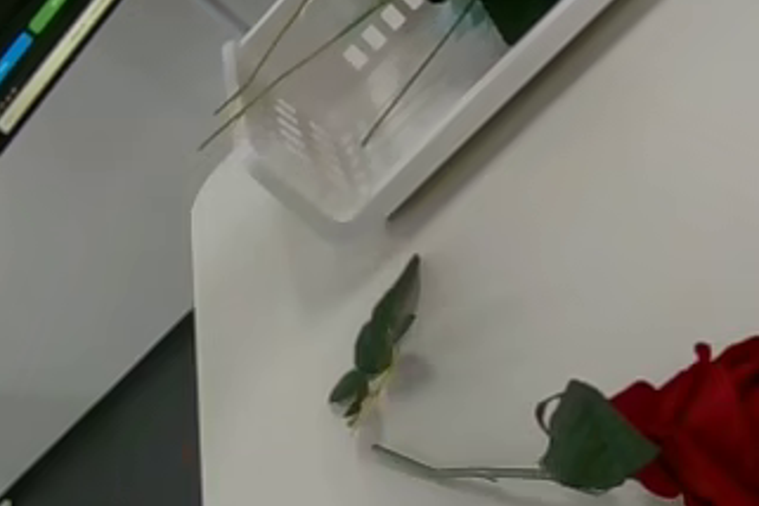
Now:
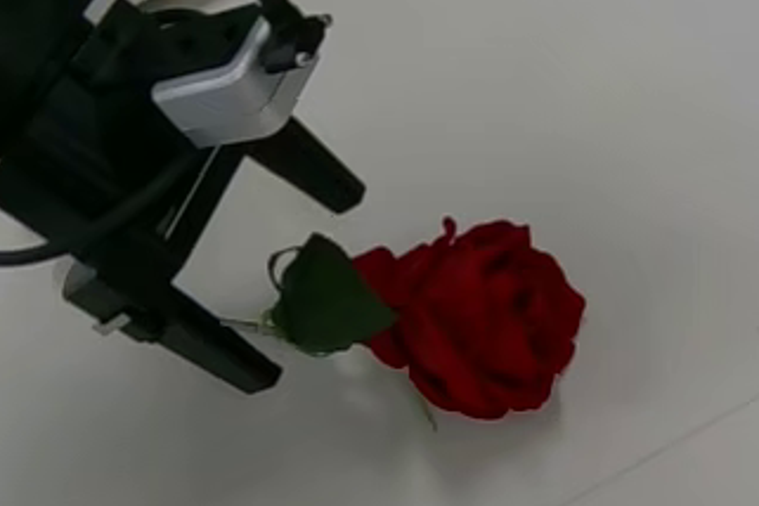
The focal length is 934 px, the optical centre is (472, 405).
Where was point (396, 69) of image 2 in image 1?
[639, 207]
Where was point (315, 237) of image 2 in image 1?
[573, 383]
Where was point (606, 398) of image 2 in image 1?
out of view
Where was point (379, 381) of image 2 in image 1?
out of view
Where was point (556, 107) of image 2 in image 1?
out of view
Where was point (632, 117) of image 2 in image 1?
out of view
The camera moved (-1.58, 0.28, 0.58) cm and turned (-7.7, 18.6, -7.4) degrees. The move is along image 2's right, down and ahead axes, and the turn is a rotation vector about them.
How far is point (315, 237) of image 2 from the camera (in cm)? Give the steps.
Match in image 1: (573, 383)
Lens distortion: small
With the camera's turn undone = (573, 383) rotated by (7.7, -18.6, 7.4) degrees = (276, 248)
Shift in x = 276 - 315 = -39 px
Pixels from centre = 276 - 472 = -196 px
Depth = (focal length · move right - pixels from centre · move ahead) / shift = (934 · (-1.58) - (-196) · 0.58) / (-39) = (-1475.72 - (-113.68)) / (-39) = -1362.04 / (-39) = 34.9 cm
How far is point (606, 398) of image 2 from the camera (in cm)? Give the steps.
Match in image 1: out of view, so can't triangulate
Depth ≈ 37.7 cm
